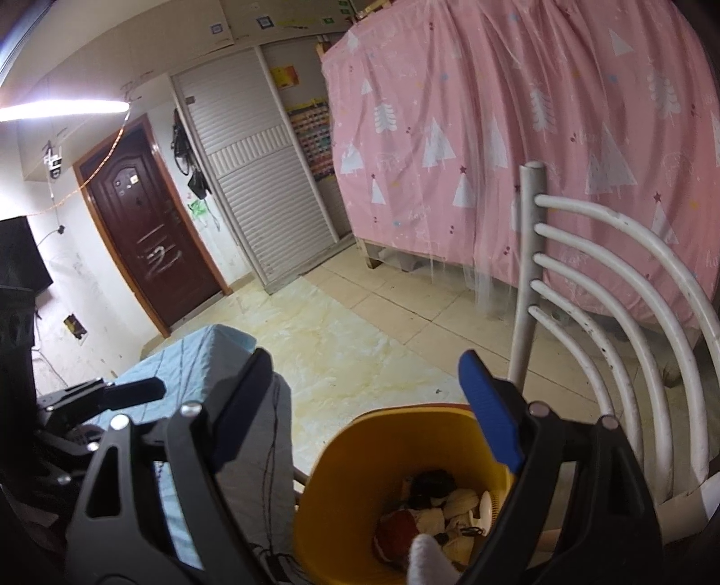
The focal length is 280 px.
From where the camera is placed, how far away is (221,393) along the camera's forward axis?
7.9 centimetres

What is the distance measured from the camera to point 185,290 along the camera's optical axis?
93.15 inches

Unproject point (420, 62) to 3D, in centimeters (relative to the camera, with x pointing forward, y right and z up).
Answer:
(89.8, 23.9, 95.9)

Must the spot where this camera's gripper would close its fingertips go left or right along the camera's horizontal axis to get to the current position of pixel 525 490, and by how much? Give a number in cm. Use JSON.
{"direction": "right", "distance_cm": 3.6}

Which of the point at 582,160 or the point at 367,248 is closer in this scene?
the point at 582,160

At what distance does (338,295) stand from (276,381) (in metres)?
1.426

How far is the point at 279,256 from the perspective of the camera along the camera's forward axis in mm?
2169

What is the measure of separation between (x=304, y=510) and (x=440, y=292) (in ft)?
4.544

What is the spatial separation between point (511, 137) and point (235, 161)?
1822 millimetres

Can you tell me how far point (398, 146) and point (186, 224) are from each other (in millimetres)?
2045

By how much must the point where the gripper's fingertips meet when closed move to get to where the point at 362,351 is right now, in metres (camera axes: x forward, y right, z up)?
(1.204, -0.015, -0.292)

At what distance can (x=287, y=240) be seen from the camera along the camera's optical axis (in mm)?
2177

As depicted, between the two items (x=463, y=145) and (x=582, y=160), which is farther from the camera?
(x=463, y=145)

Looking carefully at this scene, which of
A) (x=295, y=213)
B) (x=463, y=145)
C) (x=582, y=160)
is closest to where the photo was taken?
(x=582, y=160)

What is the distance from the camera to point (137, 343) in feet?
6.747

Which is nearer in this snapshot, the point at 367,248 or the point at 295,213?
the point at 367,248

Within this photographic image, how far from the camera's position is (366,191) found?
5.046 feet

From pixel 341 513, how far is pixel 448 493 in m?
0.164

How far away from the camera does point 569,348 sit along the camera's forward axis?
0.746 ft

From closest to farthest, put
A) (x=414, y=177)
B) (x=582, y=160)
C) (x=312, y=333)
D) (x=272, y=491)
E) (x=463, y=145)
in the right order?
(x=272, y=491)
(x=582, y=160)
(x=463, y=145)
(x=414, y=177)
(x=312, y=333)

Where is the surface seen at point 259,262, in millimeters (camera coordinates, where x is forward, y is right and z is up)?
(2088, -837, 174)

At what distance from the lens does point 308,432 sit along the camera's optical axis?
1.015m

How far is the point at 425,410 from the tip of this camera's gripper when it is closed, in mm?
191

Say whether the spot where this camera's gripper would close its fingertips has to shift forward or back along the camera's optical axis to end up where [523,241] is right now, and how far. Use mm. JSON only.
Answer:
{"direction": "forward", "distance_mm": 157}

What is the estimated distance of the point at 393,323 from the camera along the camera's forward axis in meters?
1.426

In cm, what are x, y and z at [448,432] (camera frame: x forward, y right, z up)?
(28.3, 9.8, -17.5)

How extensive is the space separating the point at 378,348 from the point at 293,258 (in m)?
1.254
